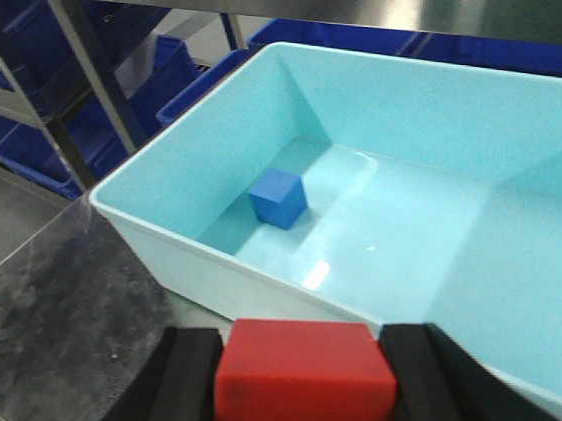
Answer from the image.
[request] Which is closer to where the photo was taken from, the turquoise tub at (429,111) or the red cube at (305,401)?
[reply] The red cube
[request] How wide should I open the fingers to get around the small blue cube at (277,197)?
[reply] ~2.0 in
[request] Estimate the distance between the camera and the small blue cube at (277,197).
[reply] ~15.9 in
